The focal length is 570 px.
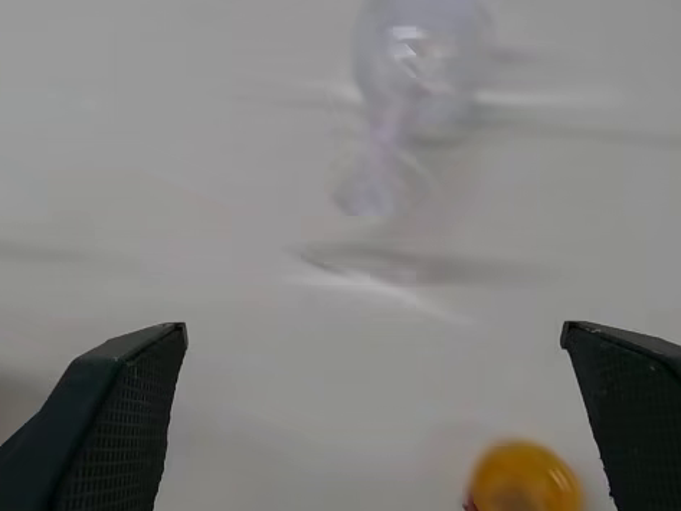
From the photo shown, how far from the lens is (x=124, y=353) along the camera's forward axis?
78 millimetres

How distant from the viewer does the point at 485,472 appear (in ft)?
0.604

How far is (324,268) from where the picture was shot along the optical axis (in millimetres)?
266

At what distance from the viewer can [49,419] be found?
0.211 ft

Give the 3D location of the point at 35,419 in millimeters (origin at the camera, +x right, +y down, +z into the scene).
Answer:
(-36, 20, 65)

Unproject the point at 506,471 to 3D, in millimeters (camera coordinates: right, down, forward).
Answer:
(54, 70, 183)

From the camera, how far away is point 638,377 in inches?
3.23

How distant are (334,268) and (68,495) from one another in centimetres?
21.0

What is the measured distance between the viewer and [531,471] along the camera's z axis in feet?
0.593

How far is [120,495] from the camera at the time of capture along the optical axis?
0.069 meters

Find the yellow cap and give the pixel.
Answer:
[524,495]

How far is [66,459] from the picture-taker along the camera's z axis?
0.192ft
